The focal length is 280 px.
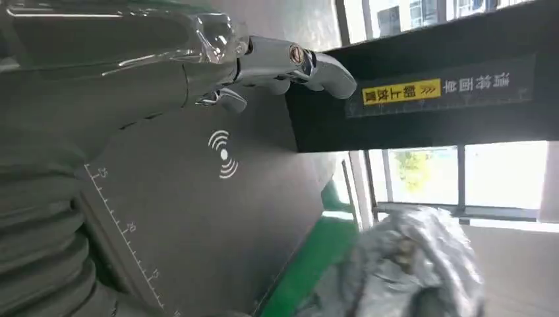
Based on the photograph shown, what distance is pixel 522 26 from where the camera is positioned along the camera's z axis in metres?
0.274

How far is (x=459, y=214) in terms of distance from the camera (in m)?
2.050

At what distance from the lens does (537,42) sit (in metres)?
0.273

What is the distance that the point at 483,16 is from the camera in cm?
28.6

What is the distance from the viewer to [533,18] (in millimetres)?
269
